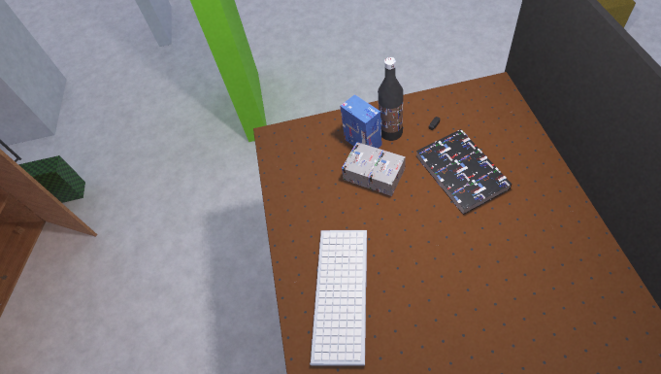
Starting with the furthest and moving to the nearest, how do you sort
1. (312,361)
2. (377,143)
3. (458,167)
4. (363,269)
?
(377,143), (458,167), (363,269), (312,361)

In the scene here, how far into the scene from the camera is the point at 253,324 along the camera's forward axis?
2.038m

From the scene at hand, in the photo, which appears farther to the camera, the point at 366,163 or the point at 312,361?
the point at 366,163

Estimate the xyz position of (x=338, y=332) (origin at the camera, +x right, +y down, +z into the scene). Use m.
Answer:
(0.020, 0.358, 1.132)

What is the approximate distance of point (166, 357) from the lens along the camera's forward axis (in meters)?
2.011

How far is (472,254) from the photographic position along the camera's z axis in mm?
1215

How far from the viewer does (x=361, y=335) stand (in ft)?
3.677

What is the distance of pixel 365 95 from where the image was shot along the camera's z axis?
2.737 metres

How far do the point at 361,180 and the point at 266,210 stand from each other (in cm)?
29.8

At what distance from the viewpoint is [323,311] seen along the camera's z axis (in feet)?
3.816

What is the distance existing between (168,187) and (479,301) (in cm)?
188.2

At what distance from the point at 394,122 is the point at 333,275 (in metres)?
0.506

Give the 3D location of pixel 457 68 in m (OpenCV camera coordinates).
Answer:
(0.797, -0.742, 2.778)

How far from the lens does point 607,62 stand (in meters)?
1.043

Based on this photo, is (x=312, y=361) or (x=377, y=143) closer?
(x=312, y=361)

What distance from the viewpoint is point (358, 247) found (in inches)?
49.20

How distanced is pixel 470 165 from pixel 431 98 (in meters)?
0.327

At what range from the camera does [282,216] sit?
1355 mm

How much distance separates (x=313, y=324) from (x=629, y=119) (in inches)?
35.56

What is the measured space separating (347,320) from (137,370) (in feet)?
4.203

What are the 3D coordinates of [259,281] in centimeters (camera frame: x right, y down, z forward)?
(-32.6, 43.6, 214.9)

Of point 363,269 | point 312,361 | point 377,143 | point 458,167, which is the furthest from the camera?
point 377,143
